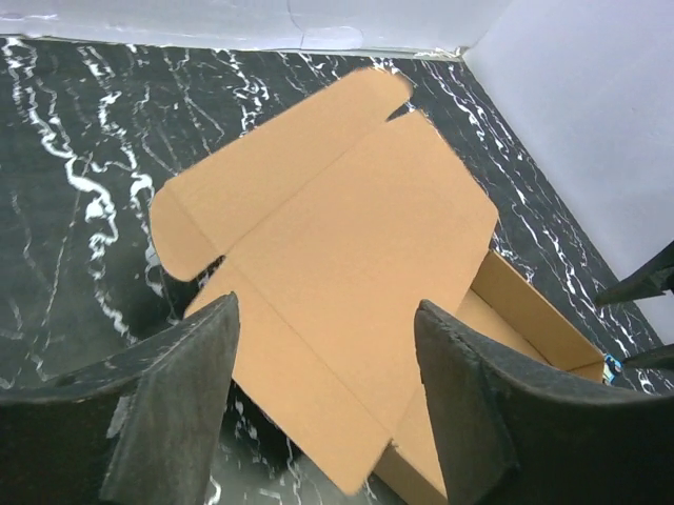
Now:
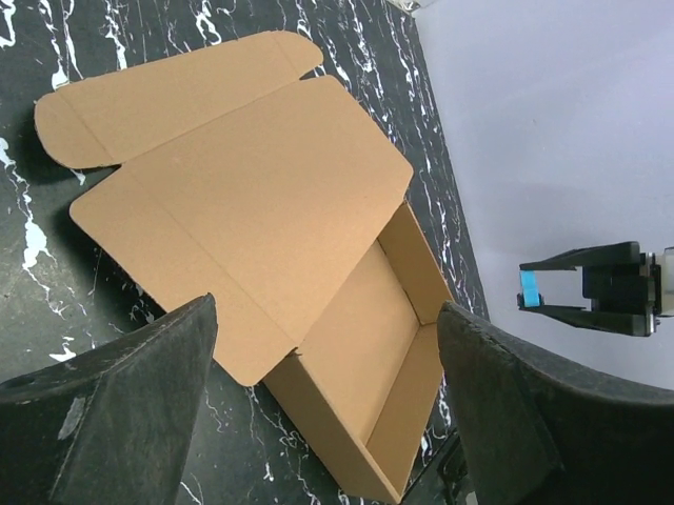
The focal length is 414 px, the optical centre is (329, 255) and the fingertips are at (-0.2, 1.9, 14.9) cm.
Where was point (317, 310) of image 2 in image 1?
[408, 393]
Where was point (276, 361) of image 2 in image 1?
[375, 459]
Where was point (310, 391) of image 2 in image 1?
[416, 478]
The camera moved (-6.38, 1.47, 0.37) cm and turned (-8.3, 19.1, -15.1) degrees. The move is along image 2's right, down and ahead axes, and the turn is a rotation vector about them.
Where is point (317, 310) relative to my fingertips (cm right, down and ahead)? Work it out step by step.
In image 1: (408, 393)
Lens distortion: small
Without the rotation = (408, 393) rotated by (8.3, -19.1, 15.1) degrees = (240, 327)
Disparity in x = 240 - 317 = -77 px
Pixels from centre = 240 - 329 = -89 px
Depth = (focal length · move right - pixels from centre · move ahead) / disparity = (414 · (-6.38) - (-89) · 0.37) / (-77) = (-2641.32 - (-32.93)) / (-77) = -2608.39 / (-77) = 33.9 cm
Right of the camera = (x - centre x) · depth / focal length = (317 - 329) · 33.9 / 414 = -1.0 cm
Down from the camera = (y - centre y) · depth / focal length = (310 - 255) · 33.9 / 414 = 4.5 cm
Offset = (right, down, depth) - fingertips = (-1.0, 4.5, 33.9) - (-0.2, 1.9, 14.9) = (-0.8, 2.6, 19.0) cm
Between the fingers? no
